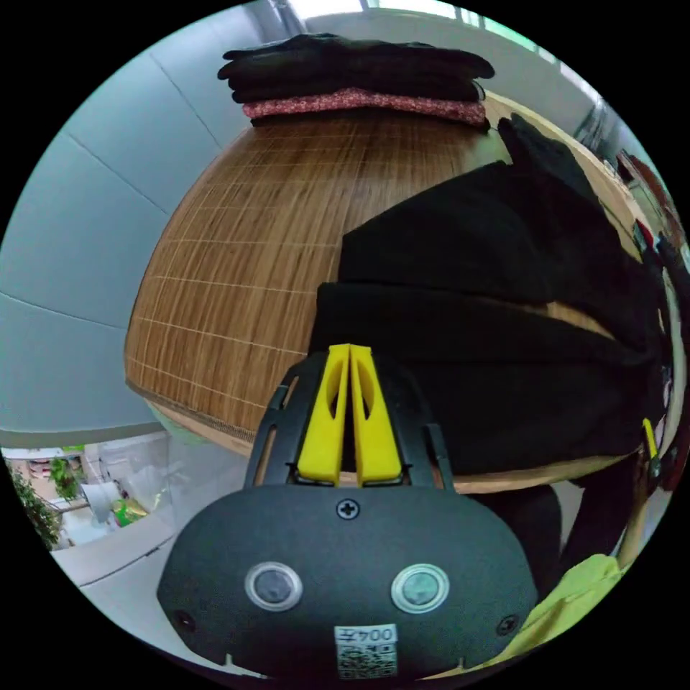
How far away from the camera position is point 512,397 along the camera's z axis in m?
0.181

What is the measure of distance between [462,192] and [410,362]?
244mm

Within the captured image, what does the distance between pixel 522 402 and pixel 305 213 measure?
0.361 metres

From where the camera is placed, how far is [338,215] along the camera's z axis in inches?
9.02

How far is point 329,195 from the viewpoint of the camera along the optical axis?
9.27 inches

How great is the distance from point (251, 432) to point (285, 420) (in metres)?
0.164

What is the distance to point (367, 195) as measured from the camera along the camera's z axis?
229 millimetres

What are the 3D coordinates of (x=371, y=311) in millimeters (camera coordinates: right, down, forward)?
(24, -38, 189)

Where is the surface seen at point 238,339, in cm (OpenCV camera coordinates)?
(-12.6, -1.4, 21.6)

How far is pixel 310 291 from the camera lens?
0.715ft

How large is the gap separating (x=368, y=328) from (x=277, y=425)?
135mm

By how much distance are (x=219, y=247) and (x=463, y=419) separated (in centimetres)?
37.5

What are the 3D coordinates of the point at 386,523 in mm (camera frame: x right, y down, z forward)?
(11, 46, 42)

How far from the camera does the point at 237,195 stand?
243 millimetres

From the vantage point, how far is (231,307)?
0.725 ft

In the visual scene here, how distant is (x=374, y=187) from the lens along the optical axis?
0.756 feet

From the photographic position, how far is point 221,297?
223 millimetres

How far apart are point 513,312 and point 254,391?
0.307 meters
